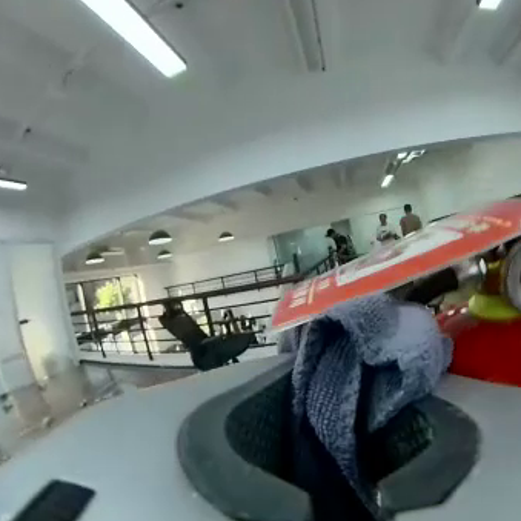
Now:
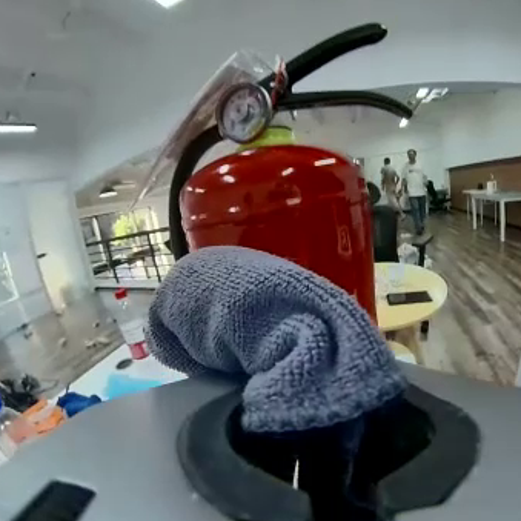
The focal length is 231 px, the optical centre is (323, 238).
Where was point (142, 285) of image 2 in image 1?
[129, 360]
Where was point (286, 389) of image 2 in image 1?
moved
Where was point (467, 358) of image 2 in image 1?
hidden
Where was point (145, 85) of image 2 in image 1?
[137, 153]
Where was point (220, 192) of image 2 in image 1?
moved
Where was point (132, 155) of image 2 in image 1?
[125, 223]
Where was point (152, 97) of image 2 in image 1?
[145, 166]
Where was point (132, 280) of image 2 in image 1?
[119, 355]
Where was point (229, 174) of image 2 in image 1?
moved
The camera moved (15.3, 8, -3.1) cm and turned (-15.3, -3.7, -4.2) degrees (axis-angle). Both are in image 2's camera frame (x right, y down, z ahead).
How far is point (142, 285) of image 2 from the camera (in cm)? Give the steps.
Same point in image 1: (129, 360)
Lens distortion: too large to triangulate
Estimated depth ≈ 337.7 cm
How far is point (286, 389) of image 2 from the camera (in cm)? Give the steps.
Same point in image 1: it moved, so can't triangulate
Estimated depth ≈ 6.7 cm
